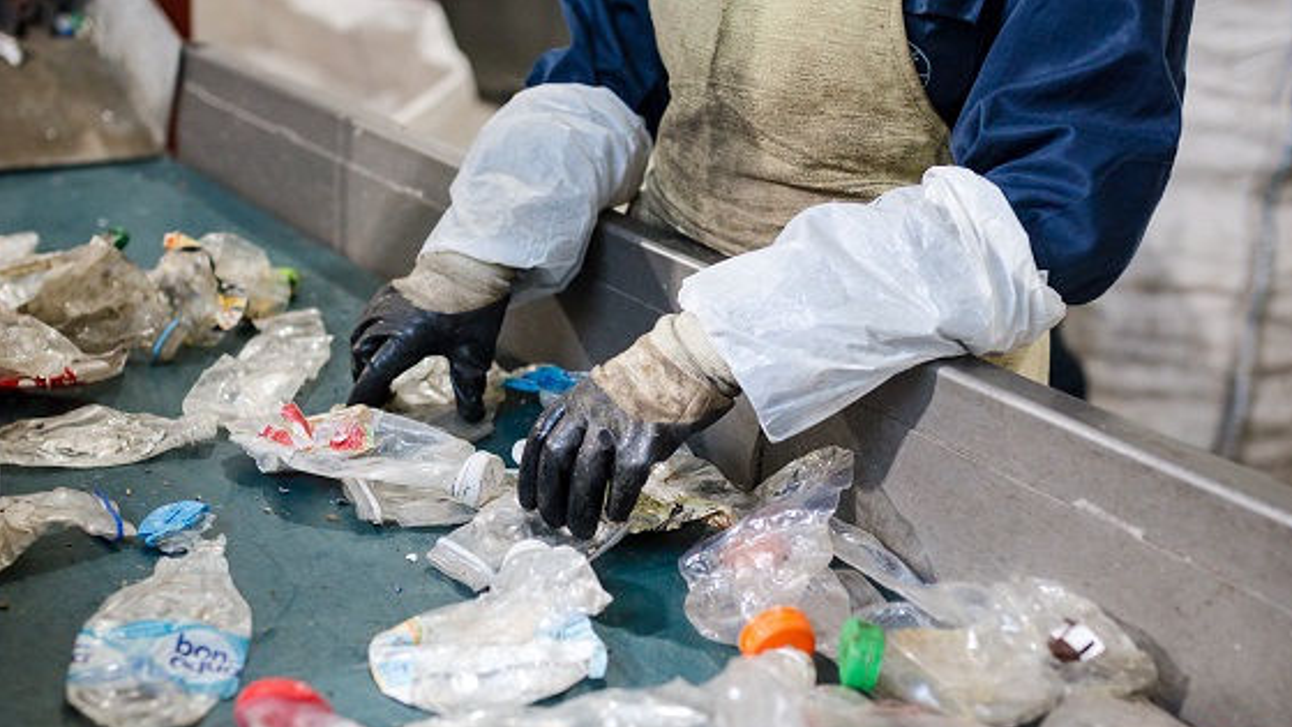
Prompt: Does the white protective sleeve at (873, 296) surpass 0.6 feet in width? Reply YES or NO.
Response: NO

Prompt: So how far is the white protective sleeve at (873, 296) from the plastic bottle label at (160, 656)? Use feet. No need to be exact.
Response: 2 feet

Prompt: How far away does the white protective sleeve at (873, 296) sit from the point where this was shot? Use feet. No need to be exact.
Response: 5 feet

